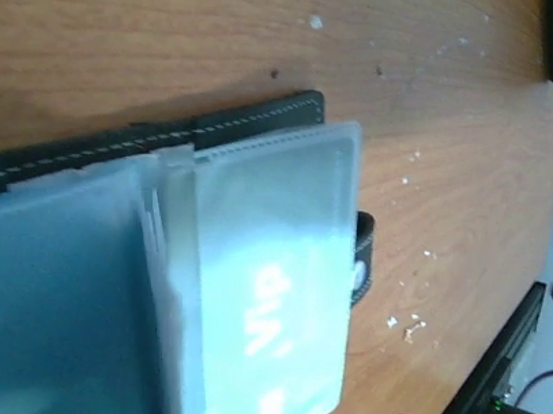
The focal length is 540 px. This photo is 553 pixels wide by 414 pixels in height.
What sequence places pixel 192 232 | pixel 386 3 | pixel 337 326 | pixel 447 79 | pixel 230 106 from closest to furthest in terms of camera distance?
1. pixel 192 232
2. pixel 230 106
3. pixel 337 326
4. pixel 386 3
5. pixel 447 79

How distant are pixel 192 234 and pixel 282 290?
35mm

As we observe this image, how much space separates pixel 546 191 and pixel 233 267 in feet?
1.799

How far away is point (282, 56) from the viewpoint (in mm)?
147

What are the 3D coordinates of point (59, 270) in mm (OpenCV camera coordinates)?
(-39, 11, 93)

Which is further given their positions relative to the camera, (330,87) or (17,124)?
(330,87)

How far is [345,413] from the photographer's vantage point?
232 millimetres

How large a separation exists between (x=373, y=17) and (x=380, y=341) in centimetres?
14.5

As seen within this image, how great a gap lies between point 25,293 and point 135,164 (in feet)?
0.102

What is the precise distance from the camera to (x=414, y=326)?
291 millimetres

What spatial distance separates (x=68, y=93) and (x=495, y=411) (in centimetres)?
50.9

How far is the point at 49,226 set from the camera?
9.0 cm

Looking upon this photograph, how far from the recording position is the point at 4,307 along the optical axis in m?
0.086

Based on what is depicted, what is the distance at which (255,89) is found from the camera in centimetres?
13.9

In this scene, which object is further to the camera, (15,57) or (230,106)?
(230,106)

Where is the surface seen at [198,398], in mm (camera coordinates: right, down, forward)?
(-19, 47, 126)

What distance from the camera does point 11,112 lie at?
8.8 cm

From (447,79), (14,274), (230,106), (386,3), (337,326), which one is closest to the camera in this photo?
(14,274)

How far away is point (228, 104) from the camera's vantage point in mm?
132

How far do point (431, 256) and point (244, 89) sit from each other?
0.617 feet

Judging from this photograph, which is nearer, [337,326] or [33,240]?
[33,240]

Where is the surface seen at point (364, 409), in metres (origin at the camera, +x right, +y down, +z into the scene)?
(0.043, 0.098, 0.251)

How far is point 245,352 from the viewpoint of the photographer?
13.4cm
